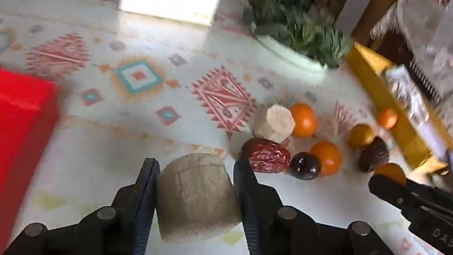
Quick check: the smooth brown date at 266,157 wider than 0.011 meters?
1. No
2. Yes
2.

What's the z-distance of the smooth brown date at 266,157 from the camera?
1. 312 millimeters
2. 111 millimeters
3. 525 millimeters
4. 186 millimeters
4.

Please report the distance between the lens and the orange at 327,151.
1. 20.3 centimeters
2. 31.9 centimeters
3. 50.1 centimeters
1.

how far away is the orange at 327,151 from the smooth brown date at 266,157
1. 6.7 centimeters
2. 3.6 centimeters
1.

